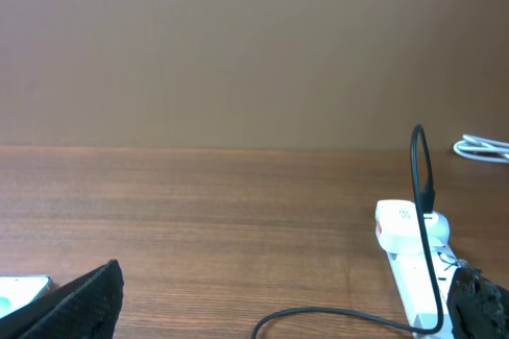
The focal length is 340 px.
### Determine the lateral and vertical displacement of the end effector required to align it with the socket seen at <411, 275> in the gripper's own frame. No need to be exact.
Aligning the claw with the socket seen at <411, 275> in the gripper's own frame takes 12 cm to the right and 16 cm down.

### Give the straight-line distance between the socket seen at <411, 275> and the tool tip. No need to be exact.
Straight-line range from the fingertips to the socket seen at <411, 275>: 27 cm.

